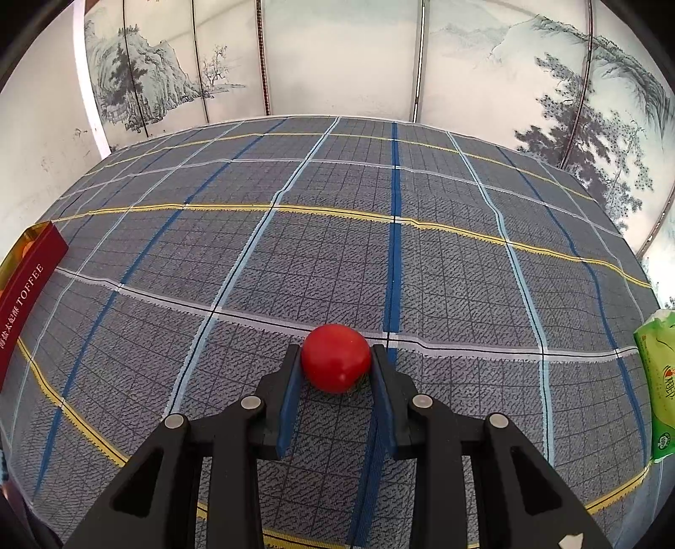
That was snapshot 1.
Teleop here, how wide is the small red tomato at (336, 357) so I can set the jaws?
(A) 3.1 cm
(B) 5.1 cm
(A) 3.1 cm
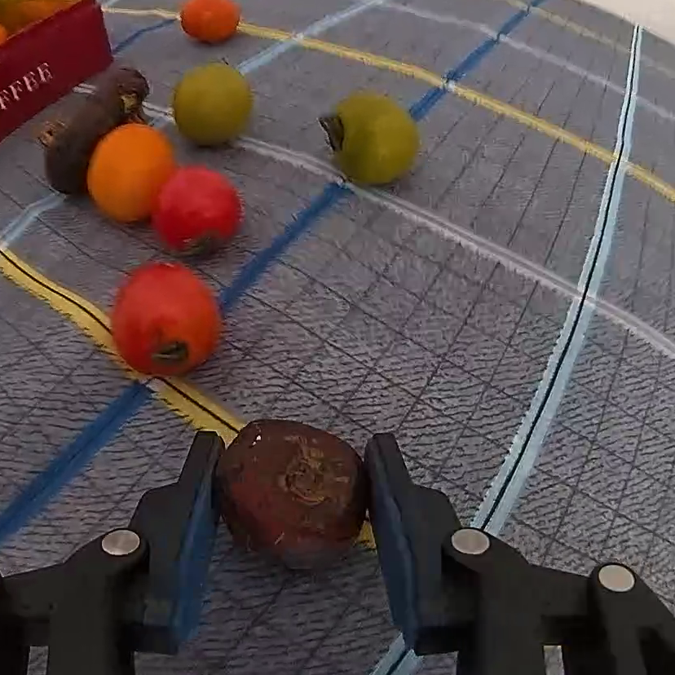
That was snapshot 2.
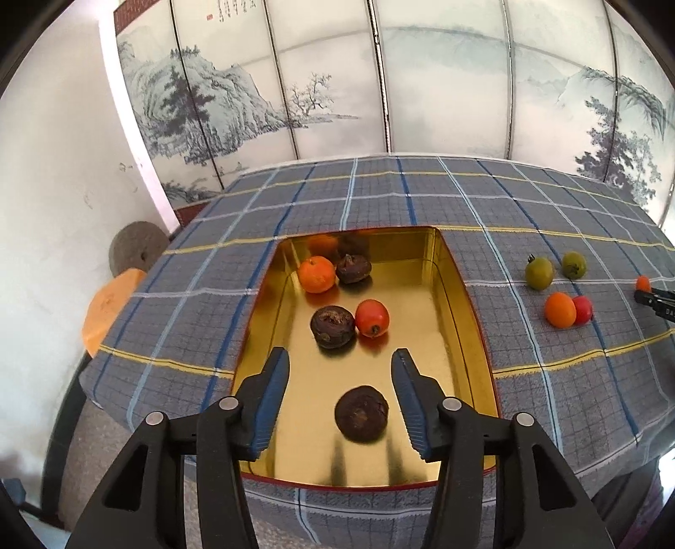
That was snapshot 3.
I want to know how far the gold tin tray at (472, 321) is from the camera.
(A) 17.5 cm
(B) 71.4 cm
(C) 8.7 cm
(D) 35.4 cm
(A) 17.5 cm
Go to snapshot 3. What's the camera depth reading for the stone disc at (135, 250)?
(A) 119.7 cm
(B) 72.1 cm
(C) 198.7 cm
(A) 119.7 cm
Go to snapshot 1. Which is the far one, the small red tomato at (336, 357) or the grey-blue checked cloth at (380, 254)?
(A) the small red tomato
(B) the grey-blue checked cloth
(B) the grey-blue checked cloth
